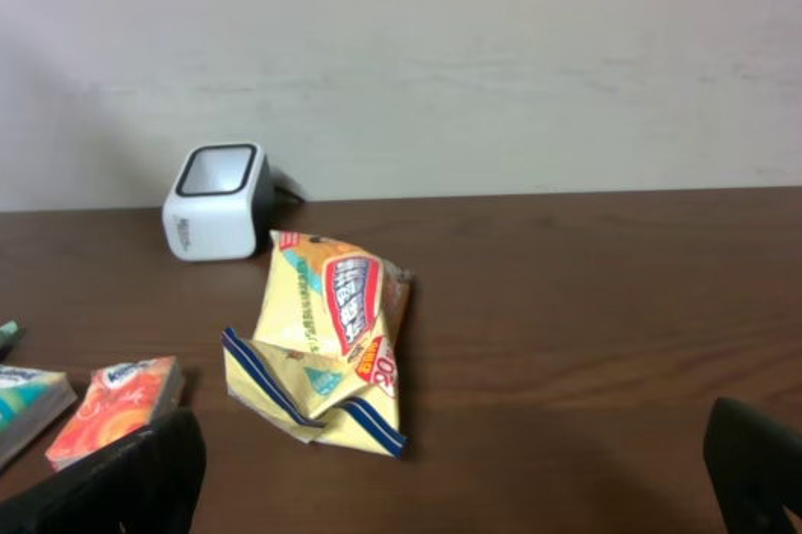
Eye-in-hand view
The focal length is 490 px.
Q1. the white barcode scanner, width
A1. 4.3 in

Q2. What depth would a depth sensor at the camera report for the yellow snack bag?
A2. 11.2 in

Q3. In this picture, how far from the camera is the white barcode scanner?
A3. 18.5 in

